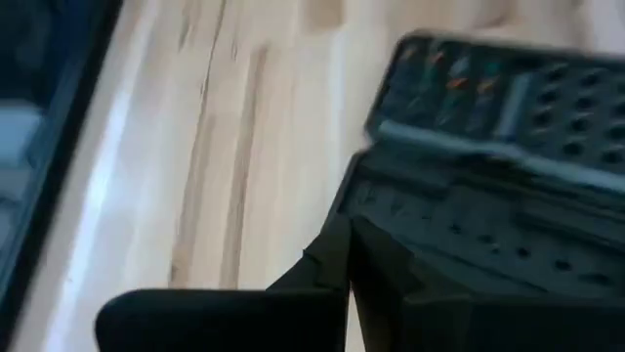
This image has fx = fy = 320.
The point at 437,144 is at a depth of 20.1 cm.
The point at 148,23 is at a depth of 34.5 cm.
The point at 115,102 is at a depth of 31.7 cm.
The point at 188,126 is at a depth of 28.0 cm.
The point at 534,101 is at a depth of 19.1 cm.
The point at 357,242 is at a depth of 8.7 cm.
